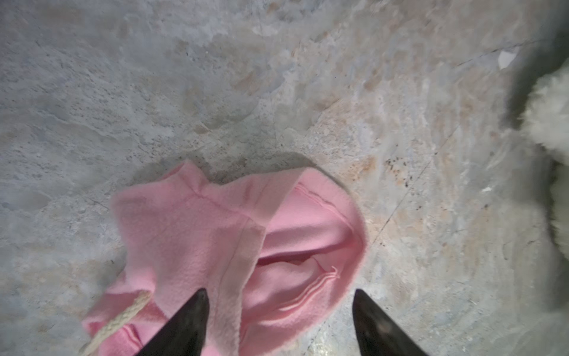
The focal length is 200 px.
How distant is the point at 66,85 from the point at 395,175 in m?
0.240

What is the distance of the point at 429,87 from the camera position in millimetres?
169

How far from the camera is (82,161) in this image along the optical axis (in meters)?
0.126

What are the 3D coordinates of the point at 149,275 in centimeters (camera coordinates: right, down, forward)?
(-7.4, 4.9, 11.3)

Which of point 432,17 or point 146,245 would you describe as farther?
point 432,17

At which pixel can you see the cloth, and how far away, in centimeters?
(200, 234), 12.1 centimeters

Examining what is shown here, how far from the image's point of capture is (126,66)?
0.408 feet

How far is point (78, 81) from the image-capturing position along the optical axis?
12.1 cm

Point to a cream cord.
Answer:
(123, 320)

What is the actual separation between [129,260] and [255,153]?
0.097 m

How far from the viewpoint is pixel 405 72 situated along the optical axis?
0.163m

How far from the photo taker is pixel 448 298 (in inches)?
8.12

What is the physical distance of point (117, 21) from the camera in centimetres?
12.0

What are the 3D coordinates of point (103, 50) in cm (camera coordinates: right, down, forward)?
(-10.7, -7.5, 12.1)

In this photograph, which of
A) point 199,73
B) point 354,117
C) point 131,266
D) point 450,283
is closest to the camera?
point 131,266

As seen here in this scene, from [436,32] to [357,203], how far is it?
0.146 meters

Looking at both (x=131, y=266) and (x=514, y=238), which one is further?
(x=514, y=238)

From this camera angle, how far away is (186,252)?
11.6 cm

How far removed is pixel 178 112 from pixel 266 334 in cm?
14.6
